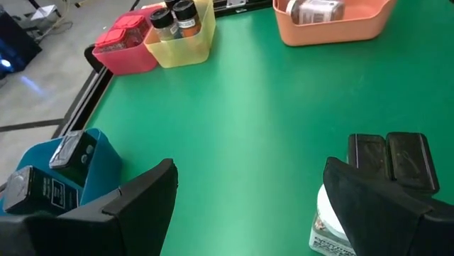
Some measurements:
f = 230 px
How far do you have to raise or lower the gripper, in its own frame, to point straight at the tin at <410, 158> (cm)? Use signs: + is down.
3.4

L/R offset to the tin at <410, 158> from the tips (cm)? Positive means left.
-14.5

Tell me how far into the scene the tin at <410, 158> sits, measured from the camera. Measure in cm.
19.5

